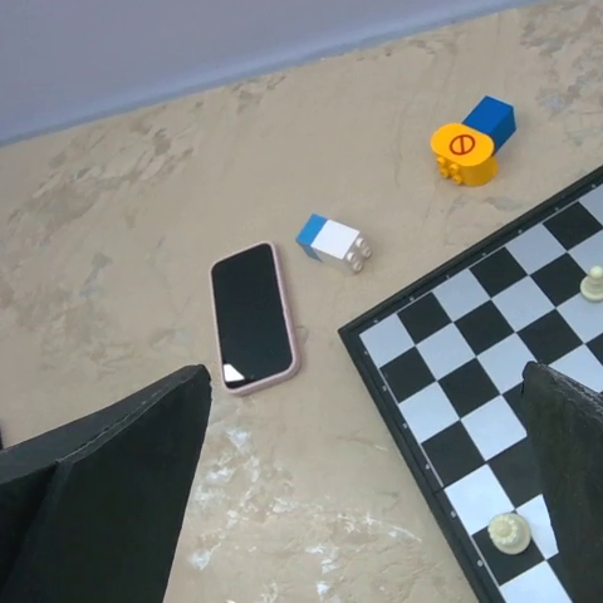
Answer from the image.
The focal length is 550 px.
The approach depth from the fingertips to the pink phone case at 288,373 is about 0.208 metres.
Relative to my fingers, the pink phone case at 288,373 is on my left.
